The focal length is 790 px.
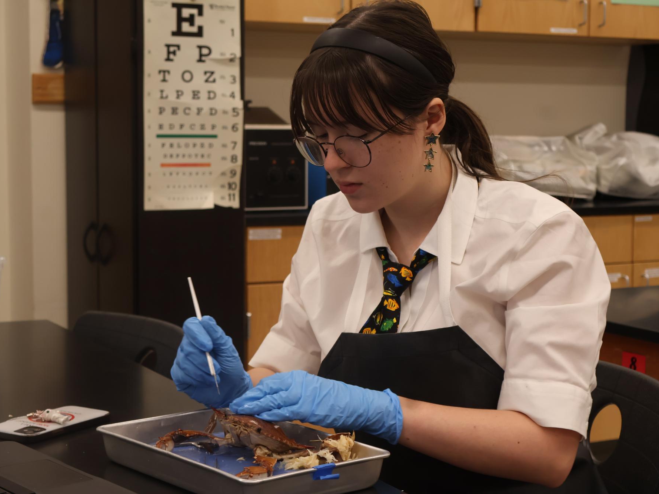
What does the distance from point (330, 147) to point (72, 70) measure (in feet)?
6.51

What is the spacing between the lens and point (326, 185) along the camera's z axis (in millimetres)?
2877

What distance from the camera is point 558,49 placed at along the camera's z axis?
3743mm

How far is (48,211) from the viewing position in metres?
2.94

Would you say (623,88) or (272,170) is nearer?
(272,170)

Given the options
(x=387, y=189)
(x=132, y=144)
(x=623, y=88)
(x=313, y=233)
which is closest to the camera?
(x=387, y=189)

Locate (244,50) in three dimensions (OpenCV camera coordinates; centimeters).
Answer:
(-27, -62, 247)

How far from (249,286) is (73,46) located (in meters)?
1.06

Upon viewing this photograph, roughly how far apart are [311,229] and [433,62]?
380 millimetres

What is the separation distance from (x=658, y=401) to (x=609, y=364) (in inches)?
4.9

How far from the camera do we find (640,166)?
3258 millimetres

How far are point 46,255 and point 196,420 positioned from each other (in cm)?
218

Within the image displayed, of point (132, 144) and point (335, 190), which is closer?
point (132, 144)

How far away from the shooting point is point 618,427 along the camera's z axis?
2968 millimetres

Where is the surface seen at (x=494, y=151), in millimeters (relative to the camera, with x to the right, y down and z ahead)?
(280, -163, 1335)

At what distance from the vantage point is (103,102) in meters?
2.52

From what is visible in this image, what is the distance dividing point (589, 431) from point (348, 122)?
66 centimetres

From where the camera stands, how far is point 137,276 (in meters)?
2.38

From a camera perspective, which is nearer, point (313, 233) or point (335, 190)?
point (313, 233)

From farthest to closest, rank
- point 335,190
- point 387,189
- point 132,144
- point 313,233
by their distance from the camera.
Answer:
point 335,190 > point 132,144 > point 313,233 > point 387,189

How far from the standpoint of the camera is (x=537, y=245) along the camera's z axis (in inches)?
42.4

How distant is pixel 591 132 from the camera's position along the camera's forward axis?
3.53m

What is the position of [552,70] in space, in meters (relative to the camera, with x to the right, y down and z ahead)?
(1.07, -0.84, 3.75)
